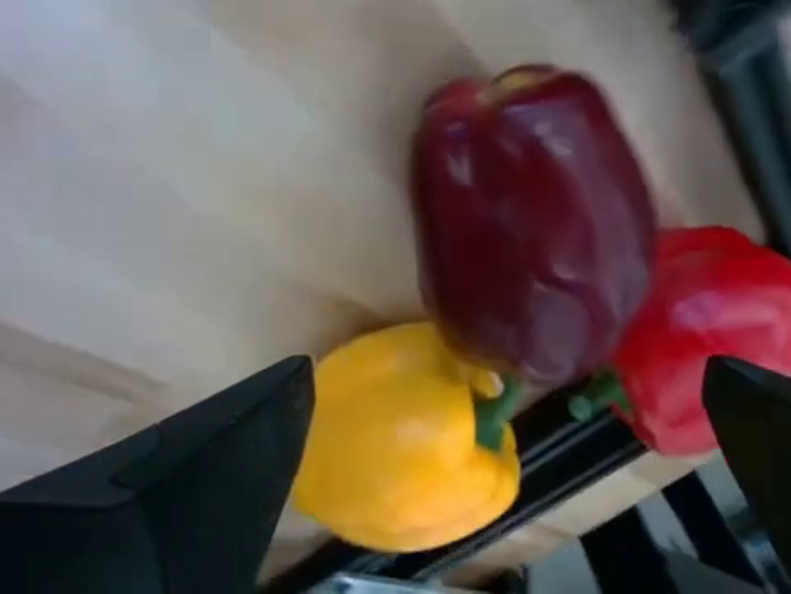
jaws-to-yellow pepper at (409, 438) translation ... Left 32 mm, then down 50 mm, then forward 55 mm.
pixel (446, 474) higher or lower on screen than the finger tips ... Lower.
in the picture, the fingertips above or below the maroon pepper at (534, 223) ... Below.
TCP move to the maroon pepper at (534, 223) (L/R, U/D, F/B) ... Right 5 mm, then up 25 mm, then forward 39 mm.
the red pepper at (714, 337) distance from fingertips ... 97 mm.
